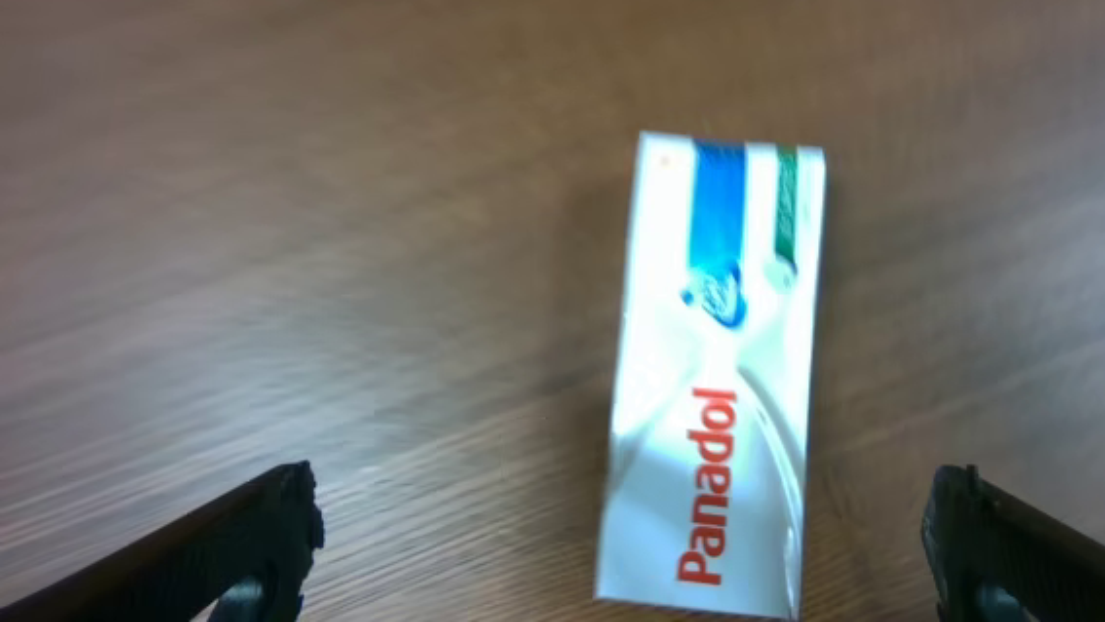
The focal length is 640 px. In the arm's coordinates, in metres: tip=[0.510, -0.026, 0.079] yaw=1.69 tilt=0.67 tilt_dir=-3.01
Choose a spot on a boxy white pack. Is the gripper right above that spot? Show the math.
Boxy white pack: at (698, 546)
Spot straight below the gripper: (622, 460)
Gap right in the picture ~ 0.019 m
Gap up in the picture ~ -0.020 m
Picture right, in the arm's axes = (cos(yaw), sin(yaw)) = (cos(1.69), sin(1.69)) = (-0.119, 0.993)
Picture up, in the arm's axes = (-sin(yaw), cos(yaw)) = (-0.993, -0.119)
Move = gap right * picture right + gap up * picture up = 0.019 * (-0.119, 0.993) + (-0.020) * (-0.993, -0.119) = (0.018, 0.021) m
New position = tip + move = (0.510, -0.026) + (0.018, 0.021) = (0.528, -0.005) m
Distance to move = sqrt(0.018**2 + 0.021**2) = 0.028 m
Lined up (within 0.02 m)? 0.028 >= 0.02, so no
